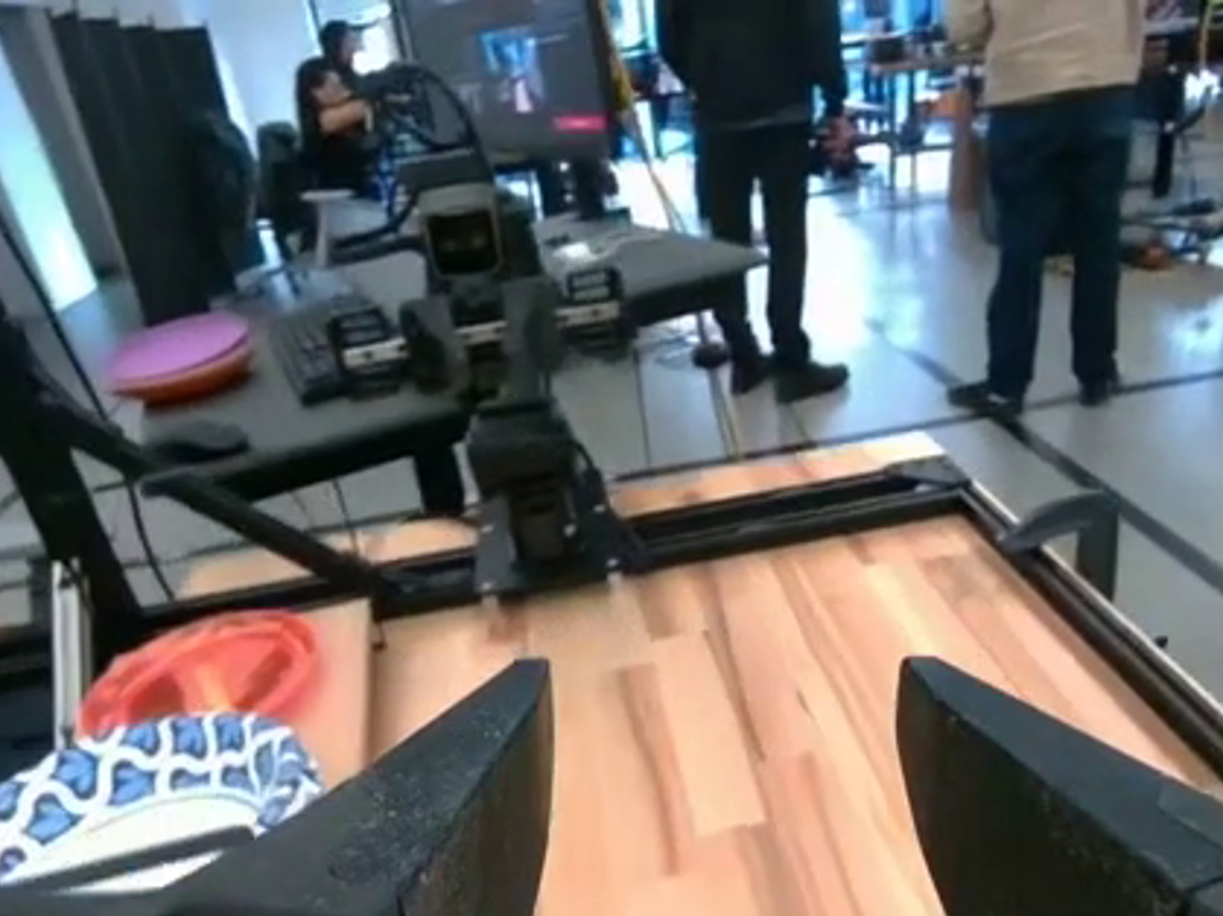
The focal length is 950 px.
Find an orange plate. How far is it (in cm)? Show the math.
Location: (220, 669)
Edge pixels: (99, 678), (318, 662)
Span in pixels = sqrt((318 - 99)^2 + (678 - 662)^2) = 220 px
Real span: about 15.9 cm
Depth = focal length * real span / span in pixels = 950 * 15.9 / 220 = 68.7 cm
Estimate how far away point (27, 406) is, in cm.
67.5
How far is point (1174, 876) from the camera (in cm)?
6.1
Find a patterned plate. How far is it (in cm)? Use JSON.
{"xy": [103, 803], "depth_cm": 50.8}
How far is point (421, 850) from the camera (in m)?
0.063
